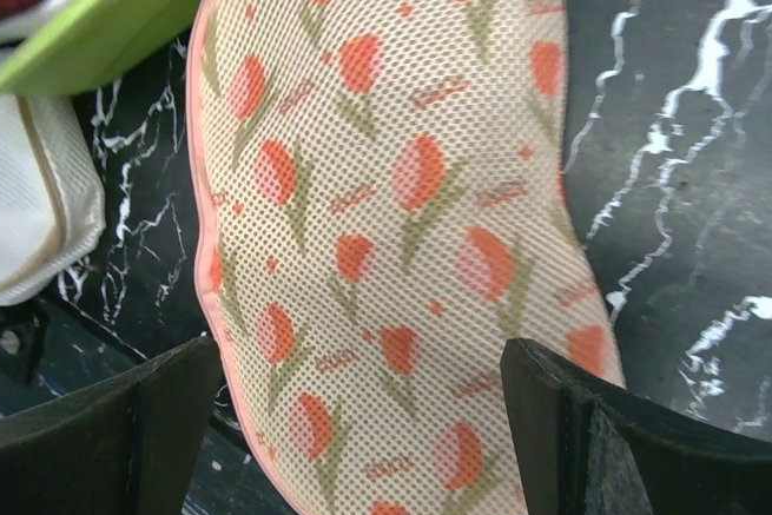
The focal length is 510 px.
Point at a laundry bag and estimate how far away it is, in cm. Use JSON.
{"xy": [391, 256], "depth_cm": 21.2}
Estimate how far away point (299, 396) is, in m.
0.236
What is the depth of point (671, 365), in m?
0.221
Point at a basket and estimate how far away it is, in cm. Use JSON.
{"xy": [104, 34], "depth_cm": 26.1}
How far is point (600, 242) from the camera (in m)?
0.228
